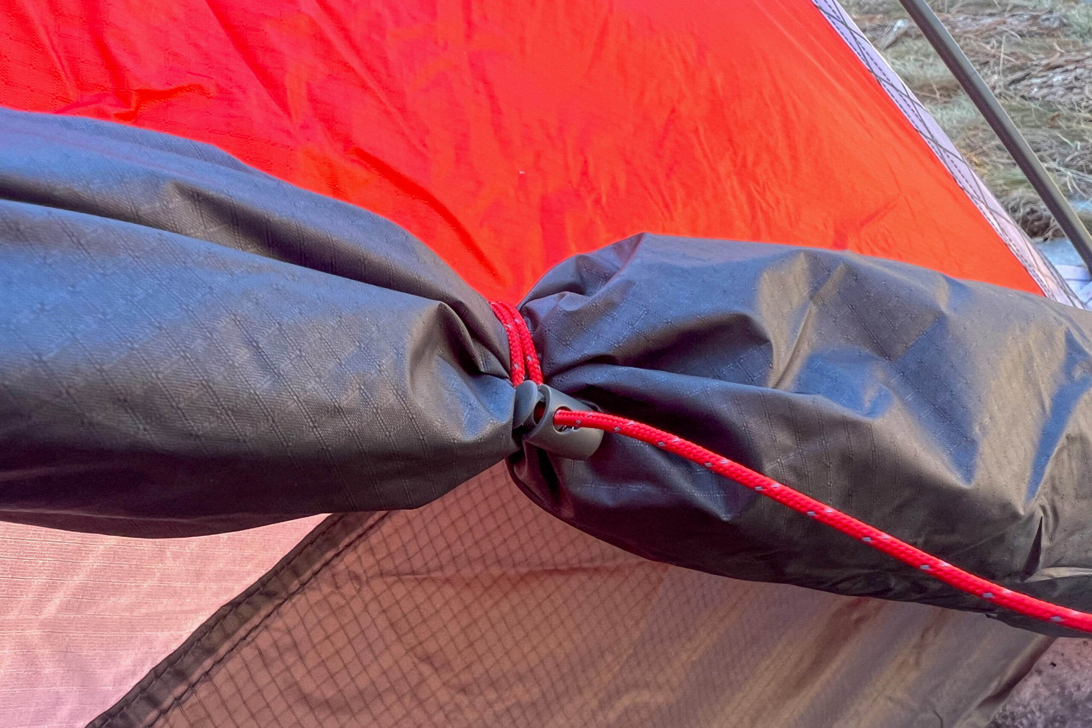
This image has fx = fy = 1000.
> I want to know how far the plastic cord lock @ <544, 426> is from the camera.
22.3cm.
